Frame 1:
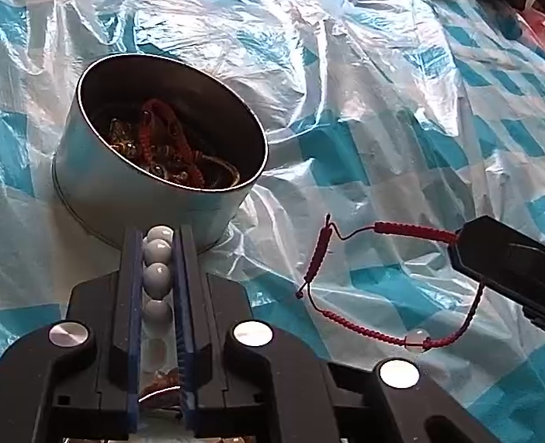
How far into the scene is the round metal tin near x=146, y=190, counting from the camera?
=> Approx. 0.188m.
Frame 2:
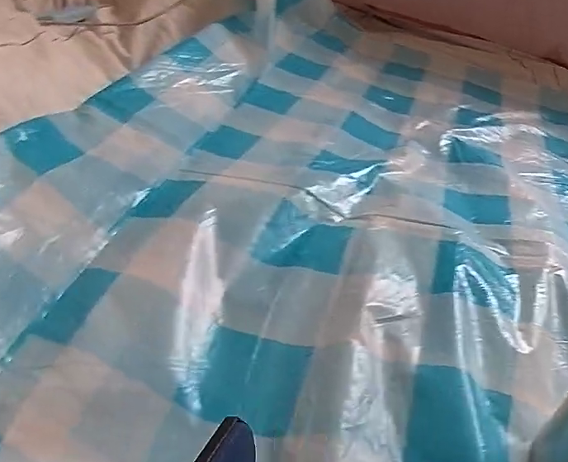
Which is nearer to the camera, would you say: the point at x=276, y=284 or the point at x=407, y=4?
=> The point at x=276, y=284.
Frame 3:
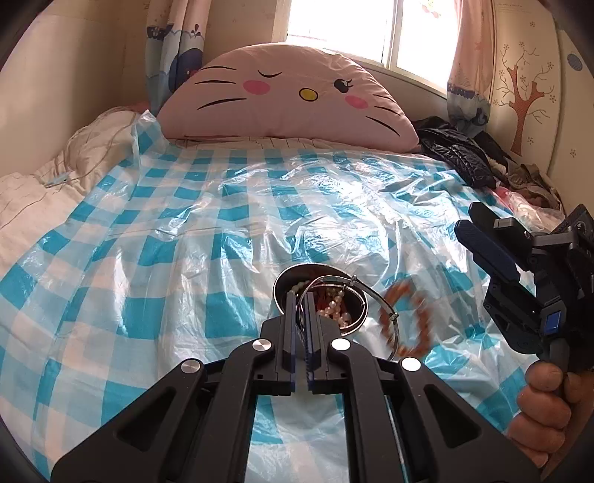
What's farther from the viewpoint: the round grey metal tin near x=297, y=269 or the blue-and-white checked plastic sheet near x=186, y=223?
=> The blue-and-white checked plastic sheet.
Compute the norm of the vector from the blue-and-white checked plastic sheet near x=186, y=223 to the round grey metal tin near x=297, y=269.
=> Approx. 0.216m.
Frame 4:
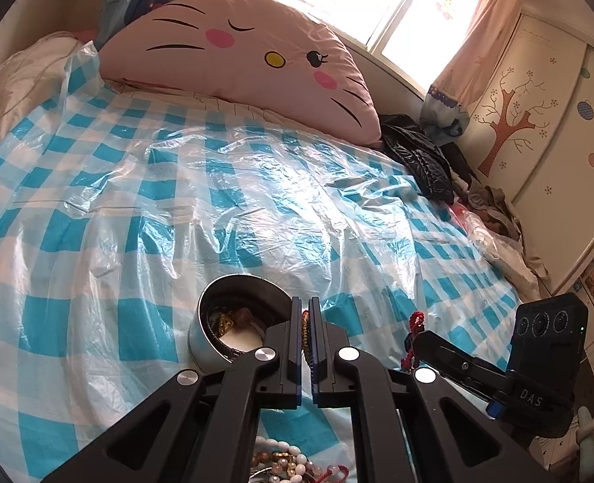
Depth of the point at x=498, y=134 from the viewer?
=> Approx. 1.135m.
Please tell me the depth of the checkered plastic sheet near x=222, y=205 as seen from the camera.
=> Approx. 0.352m.
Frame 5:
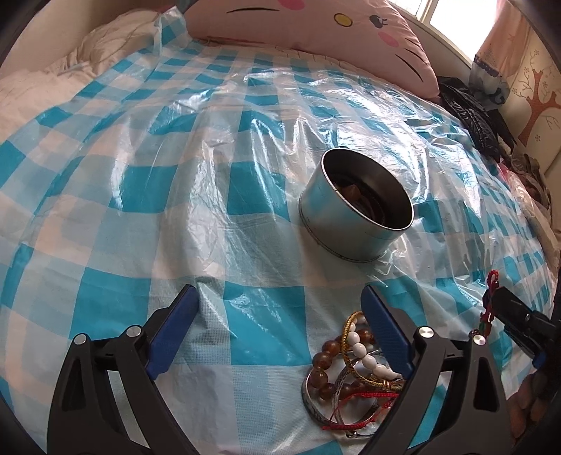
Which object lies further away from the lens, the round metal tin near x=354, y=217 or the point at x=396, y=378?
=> The round metal tin near x=354, y=217.
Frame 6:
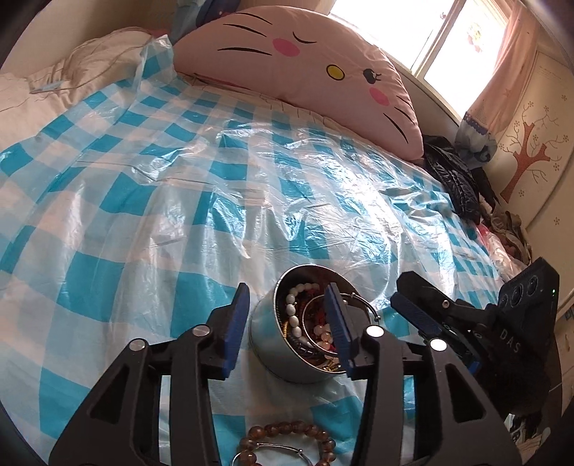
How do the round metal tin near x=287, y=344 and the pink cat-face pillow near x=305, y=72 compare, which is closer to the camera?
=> The round metal tin.
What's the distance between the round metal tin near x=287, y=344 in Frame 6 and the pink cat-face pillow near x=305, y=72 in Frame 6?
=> Approx. 0.792m.
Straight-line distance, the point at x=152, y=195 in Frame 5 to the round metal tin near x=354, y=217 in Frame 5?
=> Approx. 0.163m.
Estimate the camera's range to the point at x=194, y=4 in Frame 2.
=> Approx. 0.584m.
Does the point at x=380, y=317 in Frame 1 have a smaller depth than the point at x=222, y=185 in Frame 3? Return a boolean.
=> True
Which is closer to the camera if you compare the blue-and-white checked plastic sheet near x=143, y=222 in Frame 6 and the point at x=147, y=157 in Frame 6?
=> The blue-and-white checked plastic sheet near x=143, y=222 in Frame 6.
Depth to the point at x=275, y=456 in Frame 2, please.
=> Approx. 0.202m.
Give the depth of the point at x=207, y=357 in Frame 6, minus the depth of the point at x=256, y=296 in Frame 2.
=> -0.213m.
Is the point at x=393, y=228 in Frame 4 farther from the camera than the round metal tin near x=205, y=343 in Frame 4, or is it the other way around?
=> The point at x=393, y=228 in Frame 4.
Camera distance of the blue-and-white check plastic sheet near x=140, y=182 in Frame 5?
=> Approx. 0.165m.
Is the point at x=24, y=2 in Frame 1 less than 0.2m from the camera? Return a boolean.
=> False
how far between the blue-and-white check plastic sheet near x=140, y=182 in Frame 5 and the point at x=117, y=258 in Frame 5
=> Approx. 0.077m.
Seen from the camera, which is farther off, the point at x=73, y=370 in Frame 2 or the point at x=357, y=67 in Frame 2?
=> The point at x=357, y=67 in Frame 2.
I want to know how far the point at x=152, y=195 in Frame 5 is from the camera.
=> Approx. 0.161m.
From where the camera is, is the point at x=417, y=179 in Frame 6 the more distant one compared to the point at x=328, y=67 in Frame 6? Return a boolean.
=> True
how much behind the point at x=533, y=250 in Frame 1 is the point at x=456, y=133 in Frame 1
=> Approx. 0.234m.
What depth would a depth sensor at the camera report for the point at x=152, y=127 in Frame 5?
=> Approx. 0.204m.
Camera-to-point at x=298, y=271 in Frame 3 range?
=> Approx. 0.254m.
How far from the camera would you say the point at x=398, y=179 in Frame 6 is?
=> Approx. 0.636m.
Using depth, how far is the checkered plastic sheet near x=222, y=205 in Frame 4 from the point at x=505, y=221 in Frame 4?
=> Approx. 1.292m.
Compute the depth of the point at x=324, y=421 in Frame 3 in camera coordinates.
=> Approx. 0.148m.
